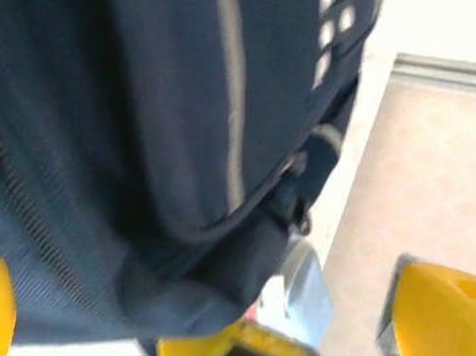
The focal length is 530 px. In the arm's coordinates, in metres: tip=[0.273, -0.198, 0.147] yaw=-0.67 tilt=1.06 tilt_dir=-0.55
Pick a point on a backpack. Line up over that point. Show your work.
Backpack: pixel (61, 28)
Going straight down, the gripper lands at: (17, 212)
Error right in the picture ~ 0.032 m
Error up in the picture ~ 0.034 m
Picture right, in the arm's axes = (cos(yaw), sin(yaw)) = (cos(-0.67), sin(-0.67)) = (0.784, -0.621)
Picture up, in the arm's axes = (-sin(yaw), cos(yaw)) = (0.621, 0.784)
Move = error right * picture right + error up * picture up = 0.032 * (0.784, -0.621) + 0.034 * (0.621, 0.784) = (0.046, 0.007) m
Goal = tip + move = (0.273, -0.198) + (0.046, 0.007) = (0.319, -0.191) m
Distance to move = sqrt(0.046**2 + 0.007**2) = 0.047 m
Lined up already (within 0.02 m)? 0.047 >= 0.02, so no
